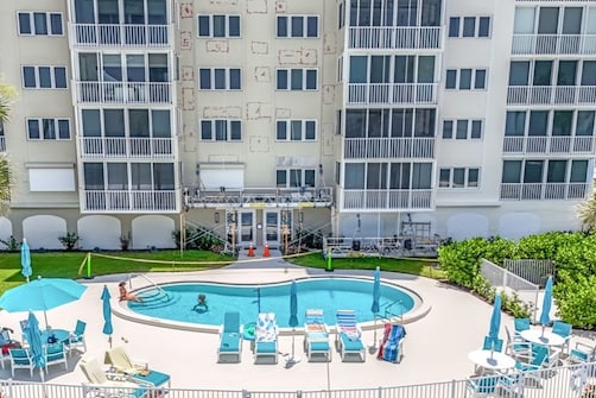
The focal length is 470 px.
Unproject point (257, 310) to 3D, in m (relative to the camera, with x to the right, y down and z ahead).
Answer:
(-1.71, 4.62, 19.35)

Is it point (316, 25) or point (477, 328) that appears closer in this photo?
point (477, 328)

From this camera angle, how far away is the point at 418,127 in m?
26.7

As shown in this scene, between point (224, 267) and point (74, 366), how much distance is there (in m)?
11.4

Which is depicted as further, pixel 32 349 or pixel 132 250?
pixel 132 250

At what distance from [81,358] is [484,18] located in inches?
1035

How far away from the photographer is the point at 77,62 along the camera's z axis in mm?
24458

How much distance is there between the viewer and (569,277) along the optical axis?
19112 millimetres

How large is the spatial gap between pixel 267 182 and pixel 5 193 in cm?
1869

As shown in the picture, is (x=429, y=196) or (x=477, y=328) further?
(x=429, y=196)

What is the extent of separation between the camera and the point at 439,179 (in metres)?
28.6

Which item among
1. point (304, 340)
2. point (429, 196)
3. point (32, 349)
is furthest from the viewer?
point (429, 196)

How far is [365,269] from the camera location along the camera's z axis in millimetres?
24360

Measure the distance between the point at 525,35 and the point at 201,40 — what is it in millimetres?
18268

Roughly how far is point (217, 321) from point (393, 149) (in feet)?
46.4

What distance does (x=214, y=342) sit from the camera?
15.3 m

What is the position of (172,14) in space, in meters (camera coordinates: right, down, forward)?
(-6.70, -9.81, 24.96)

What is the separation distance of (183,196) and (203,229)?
102 inches

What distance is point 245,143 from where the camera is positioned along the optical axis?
2849 cm

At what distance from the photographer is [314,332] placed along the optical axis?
1500 cm

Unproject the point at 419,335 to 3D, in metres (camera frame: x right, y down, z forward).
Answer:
(4.14, 4.68, 16.39)

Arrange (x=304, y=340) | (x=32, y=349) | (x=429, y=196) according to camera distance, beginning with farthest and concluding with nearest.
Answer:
(x=429, y=196)
(x=304, y=340)
(x=32, y=349)

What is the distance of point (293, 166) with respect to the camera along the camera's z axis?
95.3ft
